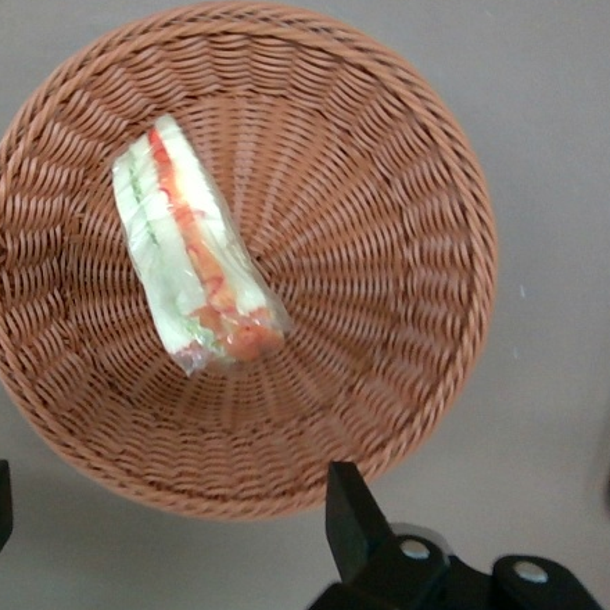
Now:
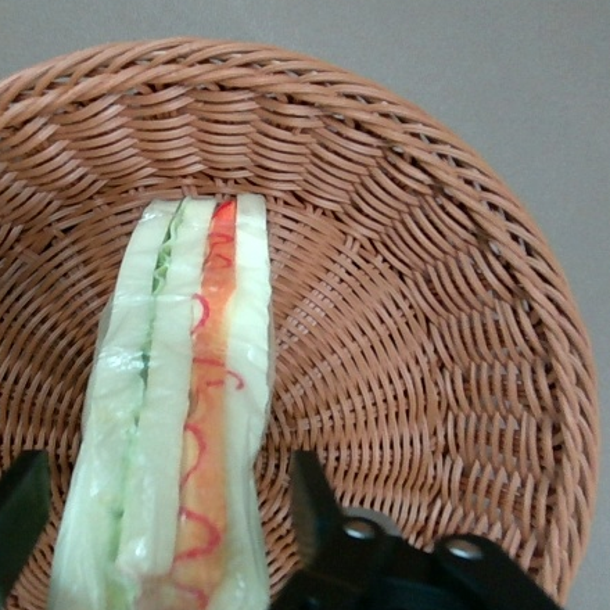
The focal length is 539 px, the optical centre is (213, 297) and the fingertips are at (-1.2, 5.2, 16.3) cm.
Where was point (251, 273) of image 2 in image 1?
[181, 158]
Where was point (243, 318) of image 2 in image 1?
[188, 182]
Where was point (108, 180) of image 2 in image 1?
[84, 167]
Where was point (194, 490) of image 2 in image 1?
[202, 269]
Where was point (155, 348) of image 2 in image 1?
[153, 226]
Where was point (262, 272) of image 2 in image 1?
[187, 154]
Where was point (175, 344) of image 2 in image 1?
[161, 218]
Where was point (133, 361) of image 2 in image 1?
[144, 237]
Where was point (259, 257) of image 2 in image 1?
[181, 147]
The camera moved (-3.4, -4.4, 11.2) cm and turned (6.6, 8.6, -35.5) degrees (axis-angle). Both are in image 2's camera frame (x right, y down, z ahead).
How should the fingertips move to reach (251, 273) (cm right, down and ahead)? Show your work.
In image 1: (181, 158)
Lens distortion: small
Without the rotation = (181, 158) rotated by (-6.6, -8.6, 35.5) degrees = (173, 201)
Shift in x = 173 − 251 = -78 px
Pixels from centre = 173 − 213 = -40 px
Depth = (focal length × move right − pixels from centre × move ahead) ÷ shift = (539 × (-3.4) − (-40) × 11.2) ÷ (-78) = (-1832.6 − (-448)) ÷ (-78) = -1384.6 ÷ (-78) = 17.8 cm
Right of the camera = (x − centre x) × depth ÷ focal length = (251 − 213) × 17.8 ÷ 539 = 1.3 cm
Down from the camera = (y − centre y) × depth ÷ focal length = (273 − 297) × 17.8 ÷ 539 = -0.8 cm
Offset = (right, down, depth) − fingertips = (1.3, -0.8, 17.8) − (-1.2, 5.2, 16.3) = (2.5, -6.0, 1.5) cm
Between the fingers? no
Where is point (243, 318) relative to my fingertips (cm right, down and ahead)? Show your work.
In image 1: (188, 182)
Lens distortion: small
Without the rotation = (188, 182) rotated by (-6.6, -8.6, 35.5) degrees = (165, 224)
Shift in y = 224 − 318 = -94 px
Pixels from centre = 224 − 297 = -73 px
Depth = (focal length × move down − pixels from centre × move ahead) ÷ shift = (539 × (-4.4) − (-73) × 11.2) ÷ (-94) = (-2371.6 − (-817.6)) ÷ (-94) = -1554 ÷ (-94) = 16.5 cm
Right of the camera = (x − centre x) × depth ÷ focal length = (243 − 213) × 16.5 ÷ 539 = 0.9 cm
Down from the camera = (y − centre y) × depth ÷ focal length = (318 − 297) × 16.5 ÷ 539 = 0.6 cm
Offset = (right, down, depth) − fingertips = (0.9, 0.6, 16.5) − (-1.2, 5.2, 16.3) = (2.1, -4.6, 0.2) cm
Between the fingers? no
